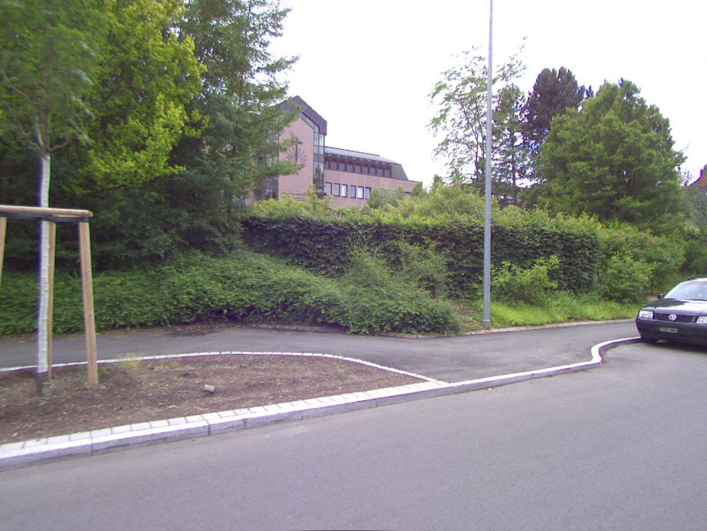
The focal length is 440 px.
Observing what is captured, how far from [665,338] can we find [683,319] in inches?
61.1

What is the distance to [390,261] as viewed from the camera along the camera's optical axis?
11.7 m

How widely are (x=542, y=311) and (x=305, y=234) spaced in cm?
642

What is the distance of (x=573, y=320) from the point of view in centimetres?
1128

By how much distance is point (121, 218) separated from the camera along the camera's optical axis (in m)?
9.83

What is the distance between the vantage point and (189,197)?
11.0 metres

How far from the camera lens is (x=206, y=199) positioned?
476 inches

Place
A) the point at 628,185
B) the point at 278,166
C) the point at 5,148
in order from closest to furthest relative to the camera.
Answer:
the point at 5,148 → the point at 278,166 → the point at 628,185

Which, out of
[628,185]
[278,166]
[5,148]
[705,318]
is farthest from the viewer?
[628,185]

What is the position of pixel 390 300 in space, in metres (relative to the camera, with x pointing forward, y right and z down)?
(8.89, 0.76, 0.69)

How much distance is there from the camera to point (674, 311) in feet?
28.8

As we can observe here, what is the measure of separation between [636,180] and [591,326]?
17541mm

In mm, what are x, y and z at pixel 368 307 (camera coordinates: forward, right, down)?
(8760, 293, 820)

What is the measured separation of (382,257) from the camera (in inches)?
467

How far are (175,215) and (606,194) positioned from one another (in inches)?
931

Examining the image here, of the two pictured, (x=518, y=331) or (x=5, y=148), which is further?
(x=518, y=331)

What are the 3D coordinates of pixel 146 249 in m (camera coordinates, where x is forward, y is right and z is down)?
(9.10, -4.36, -0.33)

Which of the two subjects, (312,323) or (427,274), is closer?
(312,323)

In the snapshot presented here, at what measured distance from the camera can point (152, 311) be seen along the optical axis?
8411mm

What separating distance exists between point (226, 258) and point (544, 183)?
77.8ft

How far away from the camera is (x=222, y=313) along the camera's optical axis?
9360mm

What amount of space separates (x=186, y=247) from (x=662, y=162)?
25641 millimetres
